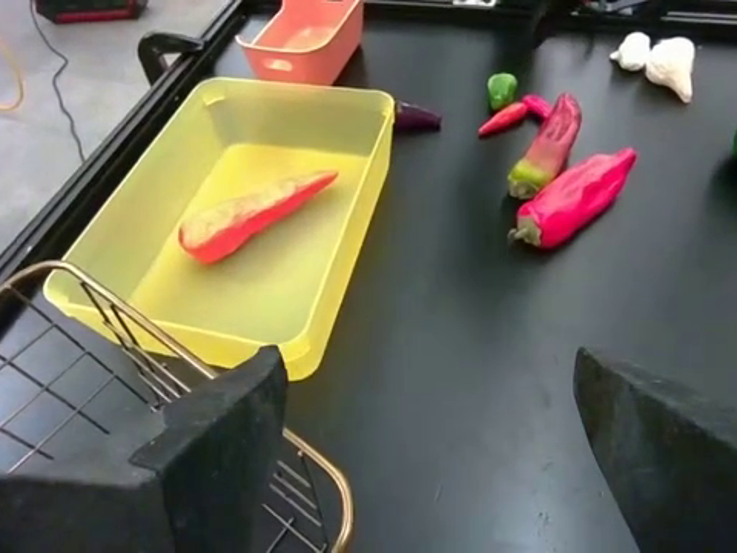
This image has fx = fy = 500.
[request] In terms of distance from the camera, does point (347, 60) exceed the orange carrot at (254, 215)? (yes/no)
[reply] yes
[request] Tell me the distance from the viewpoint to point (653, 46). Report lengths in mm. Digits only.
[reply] 548
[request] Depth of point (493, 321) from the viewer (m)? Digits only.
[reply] 0.361
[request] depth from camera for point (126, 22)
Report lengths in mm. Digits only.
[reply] 2589
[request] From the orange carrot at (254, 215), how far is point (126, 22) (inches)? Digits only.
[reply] 108.8
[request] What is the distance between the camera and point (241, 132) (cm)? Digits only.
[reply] 49.4
